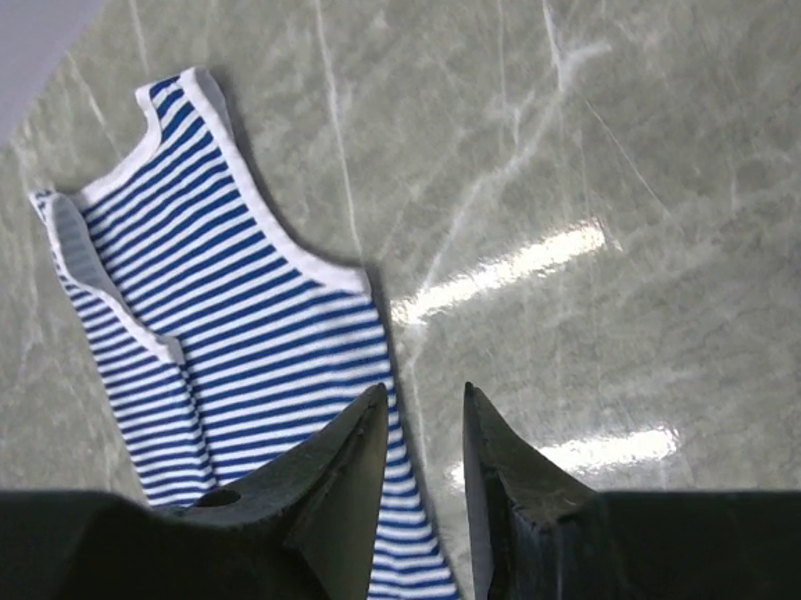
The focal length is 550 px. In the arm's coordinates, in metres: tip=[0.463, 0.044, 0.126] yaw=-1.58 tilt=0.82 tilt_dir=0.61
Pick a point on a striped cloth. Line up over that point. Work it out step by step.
Striped cloth: at (232, 340)
Going straight down, the gripper lands at: (565, 322)
Offset right in the image ~ -0.223 m
Offset up in the image ~ -0.037 m
Image right, in the arm's axes = (cos(yaw), sin(yaw)) = (cos(-1.58), sin(-1.58)) = (-0.009, -1.000)
Image up, in the arm's axes = (-sin(yaw), cos(yaw)) = (1.000, -0.009)
Move = offset right * image right + offset up * image up = -0.223 * (-0.009, -1.000) + (-0.037) * (1.000, -0.009) = (-0.035, 0.223) m
Target = tip + move = (0.463, 0.044) + (-0.035, 0.223) = (0.428, 0.267) m
Distance to move = sqrt((-0.035)**2 + 0.223**2) = 0.226 m
Lined up already (within 0.02 m)? 0.226 >= 0.02, so no
